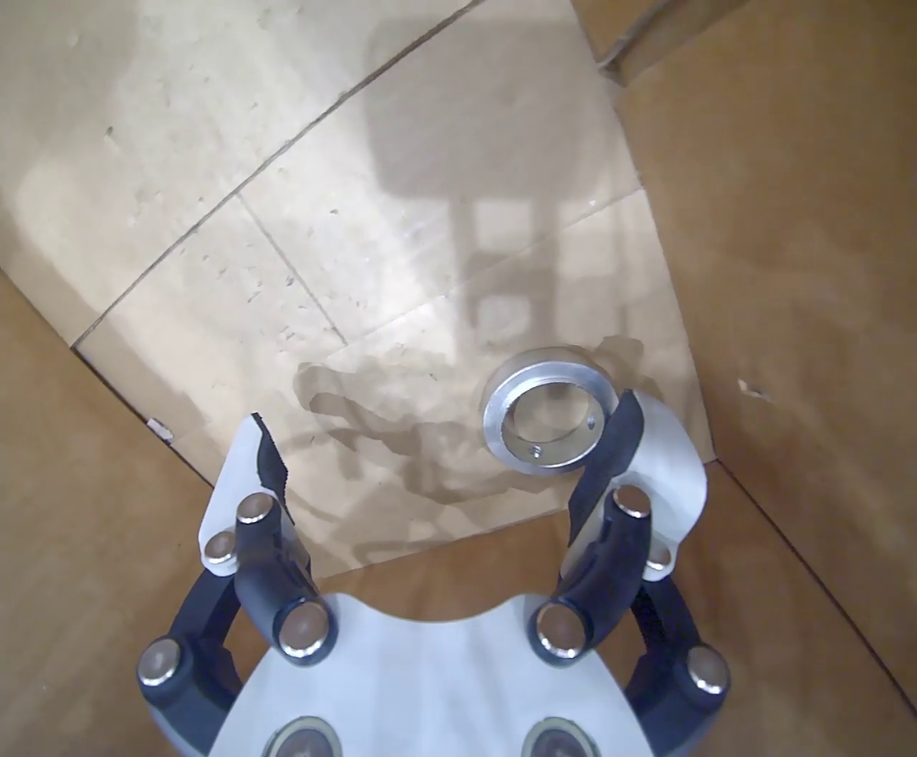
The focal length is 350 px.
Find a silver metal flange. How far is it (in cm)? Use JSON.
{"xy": [533, 369], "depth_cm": 12.3}
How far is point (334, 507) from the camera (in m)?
0.175
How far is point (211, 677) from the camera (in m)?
0.062
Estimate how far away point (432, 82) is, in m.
0.095
